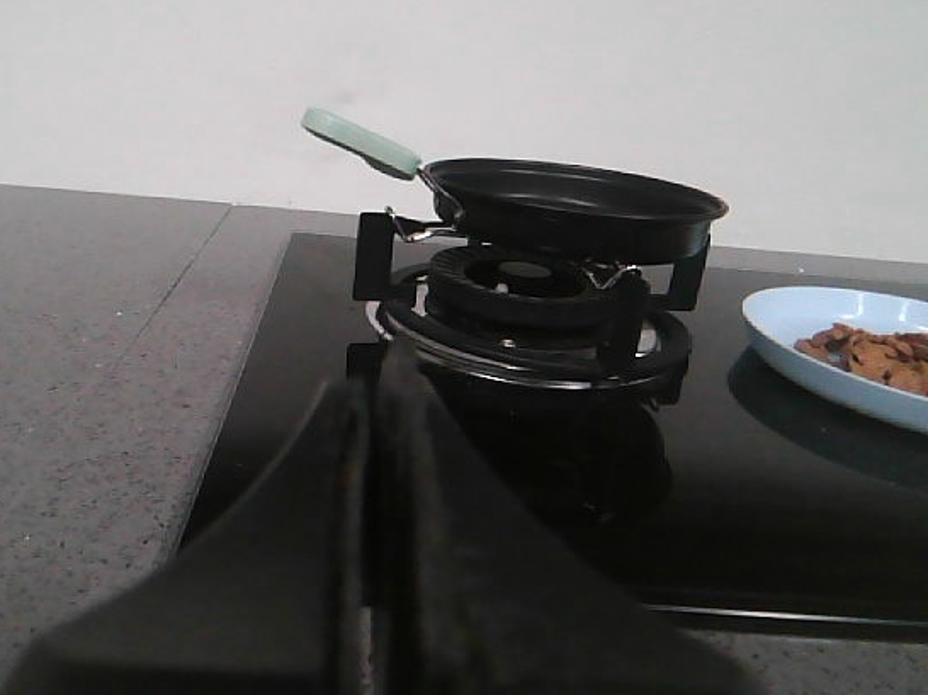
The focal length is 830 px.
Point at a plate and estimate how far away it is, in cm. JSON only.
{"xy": [782, 313], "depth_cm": 51.1}
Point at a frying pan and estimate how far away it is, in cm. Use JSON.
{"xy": [560, 226], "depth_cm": 39.2}
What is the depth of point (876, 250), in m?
0.767
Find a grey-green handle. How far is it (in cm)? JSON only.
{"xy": [381, 152], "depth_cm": 40.4}
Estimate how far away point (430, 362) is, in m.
0.415
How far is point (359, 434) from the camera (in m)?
0.109
